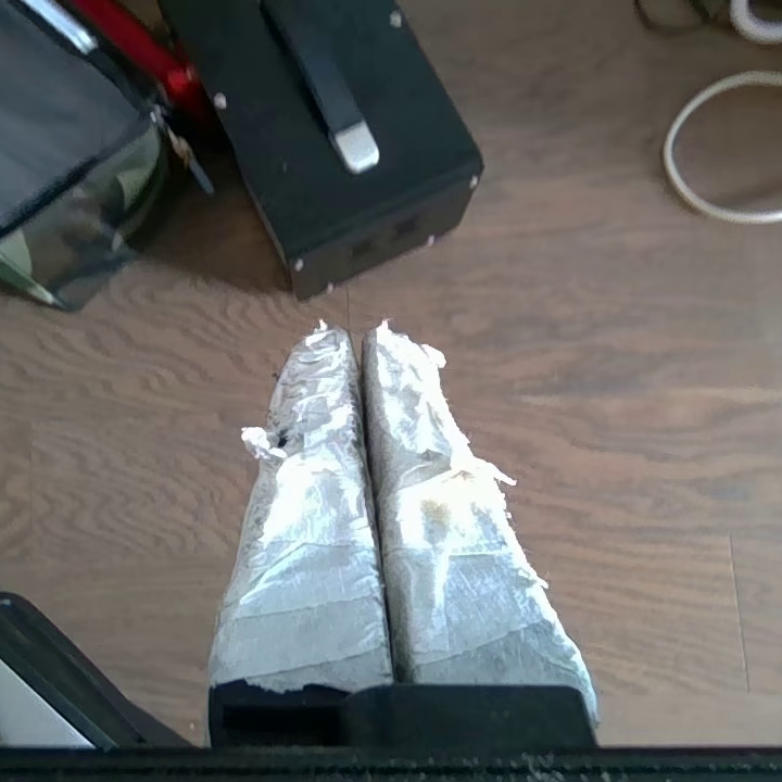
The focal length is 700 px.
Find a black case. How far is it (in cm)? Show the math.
Location: (349, 218)
Opposite edges: (234, 151), (427, 59)
Size in the image = √((427 − 234)² + (151 − 59)²) = 214 px
Actual size ≈ 16.3 cm
Depth = focal length × actual size ÷ size in the image = 700 × 16.3 ÷ 214 = 53.3 cm
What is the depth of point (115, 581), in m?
0.634
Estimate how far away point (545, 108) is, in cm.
67.0
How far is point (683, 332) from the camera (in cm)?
62.7
